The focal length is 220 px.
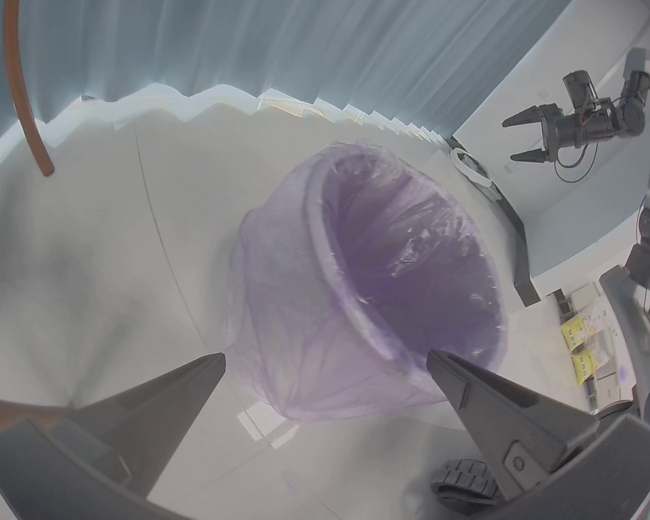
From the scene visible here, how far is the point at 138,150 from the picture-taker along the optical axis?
1.083 ft

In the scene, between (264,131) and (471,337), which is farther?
(264,131)

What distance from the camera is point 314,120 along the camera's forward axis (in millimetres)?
705

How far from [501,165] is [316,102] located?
1.77 m

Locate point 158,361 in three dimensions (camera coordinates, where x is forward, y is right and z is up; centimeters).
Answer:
(22.2, -21.1, -13.2)

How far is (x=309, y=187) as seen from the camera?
0.433 ft

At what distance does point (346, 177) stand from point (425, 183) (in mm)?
113

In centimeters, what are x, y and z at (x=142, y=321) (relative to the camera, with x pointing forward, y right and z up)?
(23.2, -24.2, -8.4)

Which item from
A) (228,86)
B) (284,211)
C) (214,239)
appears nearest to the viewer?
(284,211)

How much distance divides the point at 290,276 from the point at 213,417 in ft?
0.80

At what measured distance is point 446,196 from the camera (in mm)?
240

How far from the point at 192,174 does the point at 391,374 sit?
0.46m

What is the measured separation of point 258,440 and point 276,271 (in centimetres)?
25.5

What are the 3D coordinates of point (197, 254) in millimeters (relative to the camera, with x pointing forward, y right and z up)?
(312, -199, 7)

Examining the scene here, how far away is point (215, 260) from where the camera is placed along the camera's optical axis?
12.68 inches

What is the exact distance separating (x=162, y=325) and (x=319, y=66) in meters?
0.83

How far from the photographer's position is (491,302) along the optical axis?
183 mm

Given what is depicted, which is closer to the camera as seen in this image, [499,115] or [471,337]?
[471,337]

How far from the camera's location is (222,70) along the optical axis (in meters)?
0.47

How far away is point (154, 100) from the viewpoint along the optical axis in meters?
0.40

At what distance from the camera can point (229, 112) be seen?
515 millimetres

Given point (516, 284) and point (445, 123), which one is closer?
point (516, 284)

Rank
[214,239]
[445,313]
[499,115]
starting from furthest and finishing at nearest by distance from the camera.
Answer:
[499,115], [214,239], [445,313]
